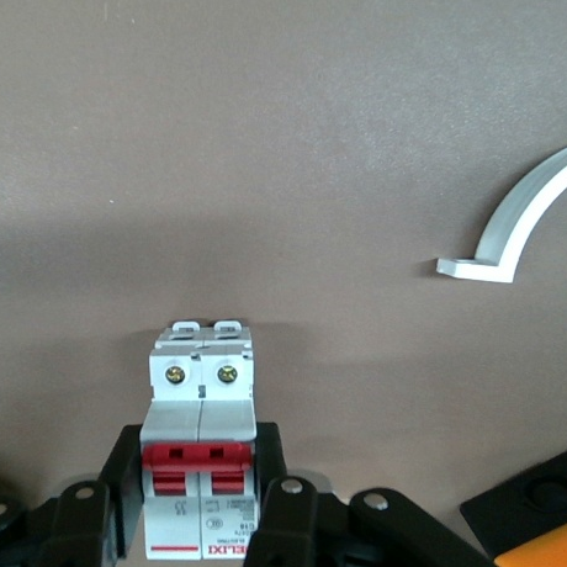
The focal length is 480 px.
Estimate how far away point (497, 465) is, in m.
0.211
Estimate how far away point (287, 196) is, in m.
0.194
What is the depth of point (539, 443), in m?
0.208
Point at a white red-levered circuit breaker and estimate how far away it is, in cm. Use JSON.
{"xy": [199, 427], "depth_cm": 14.8}
